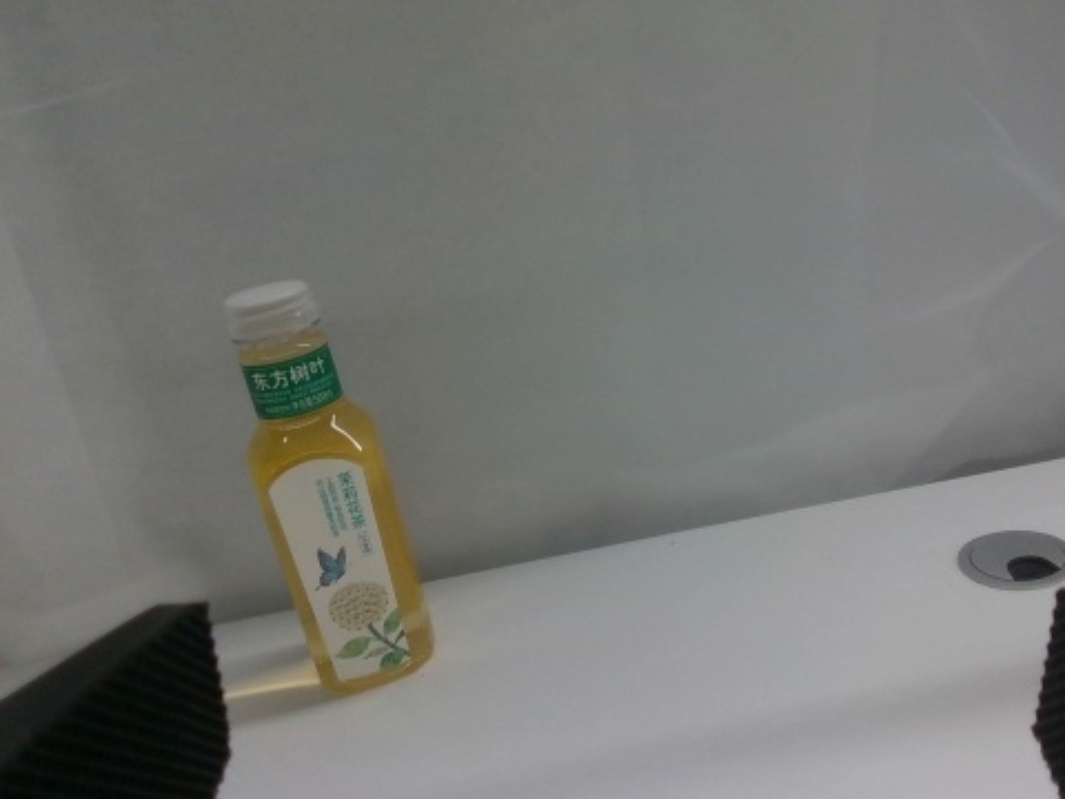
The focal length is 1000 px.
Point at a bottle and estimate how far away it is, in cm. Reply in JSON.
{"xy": [313, 453], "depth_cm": 48.2}
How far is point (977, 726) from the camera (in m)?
0.419
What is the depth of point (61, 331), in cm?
57.0
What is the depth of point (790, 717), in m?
0.447
